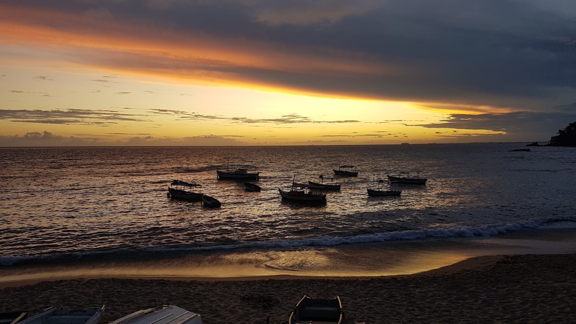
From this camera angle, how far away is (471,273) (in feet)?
55.4

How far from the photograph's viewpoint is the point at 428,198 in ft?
157

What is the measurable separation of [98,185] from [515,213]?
63.6 metres

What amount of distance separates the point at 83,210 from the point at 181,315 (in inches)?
1395

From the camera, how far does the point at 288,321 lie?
10.1m

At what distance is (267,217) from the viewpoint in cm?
3574

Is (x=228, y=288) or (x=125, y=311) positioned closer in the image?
(x=125, y=311)

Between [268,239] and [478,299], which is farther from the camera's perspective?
[268,239]

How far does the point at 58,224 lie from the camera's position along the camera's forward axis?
3112 centimetres

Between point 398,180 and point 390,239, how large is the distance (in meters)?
42.9

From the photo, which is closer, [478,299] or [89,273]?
[478,299]

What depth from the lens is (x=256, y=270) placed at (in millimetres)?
19039

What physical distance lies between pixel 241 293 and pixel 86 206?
34224 mm

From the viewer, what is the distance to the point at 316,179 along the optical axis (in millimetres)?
77438

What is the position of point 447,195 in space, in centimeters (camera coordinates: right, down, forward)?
(2305, 489, 5014)

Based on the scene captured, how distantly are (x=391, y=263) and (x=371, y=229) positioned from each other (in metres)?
9.27

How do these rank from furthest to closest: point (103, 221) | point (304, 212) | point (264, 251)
1. point (304, 212)
2. point (103, 221)
3. point (264, 251)

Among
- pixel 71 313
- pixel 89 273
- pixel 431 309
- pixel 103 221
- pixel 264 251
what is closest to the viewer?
pixel 71 313

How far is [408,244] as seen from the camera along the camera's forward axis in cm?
2433

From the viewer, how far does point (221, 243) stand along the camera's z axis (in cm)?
2501

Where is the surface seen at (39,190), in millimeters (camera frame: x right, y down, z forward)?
(-39386, 4587, 54746)

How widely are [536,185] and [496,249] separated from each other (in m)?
43.9

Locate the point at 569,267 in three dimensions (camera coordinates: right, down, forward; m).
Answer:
(13.90, 5.19, 17.07)
